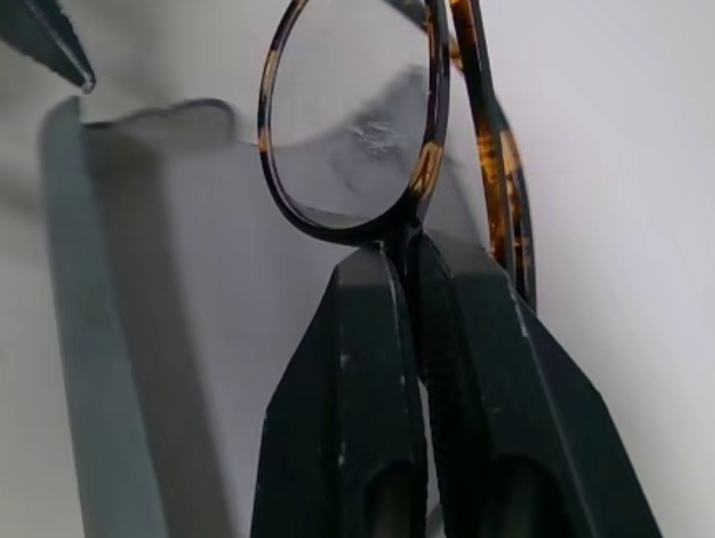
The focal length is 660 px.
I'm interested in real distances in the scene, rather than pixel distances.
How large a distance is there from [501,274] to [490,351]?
1.3 cm

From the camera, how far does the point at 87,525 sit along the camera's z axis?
15.8 cm

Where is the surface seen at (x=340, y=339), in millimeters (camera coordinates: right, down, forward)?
(-2, 7, 71)

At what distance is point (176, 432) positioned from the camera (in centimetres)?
17.5

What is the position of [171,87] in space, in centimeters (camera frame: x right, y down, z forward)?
(-6.3, -6.2, 21.6)

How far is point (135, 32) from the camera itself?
8.72 inches

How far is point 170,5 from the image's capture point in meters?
0.23

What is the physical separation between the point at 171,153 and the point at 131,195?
1.9cm

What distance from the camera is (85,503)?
0.525 feet

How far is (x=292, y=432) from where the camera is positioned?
66 millimetres

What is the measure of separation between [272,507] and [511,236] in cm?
6.6

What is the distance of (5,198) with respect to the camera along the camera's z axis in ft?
0.60

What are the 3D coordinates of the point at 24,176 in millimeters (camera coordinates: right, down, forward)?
(-99, -27, 188)

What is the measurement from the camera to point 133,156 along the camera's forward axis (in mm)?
202

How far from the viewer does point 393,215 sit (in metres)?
0.10
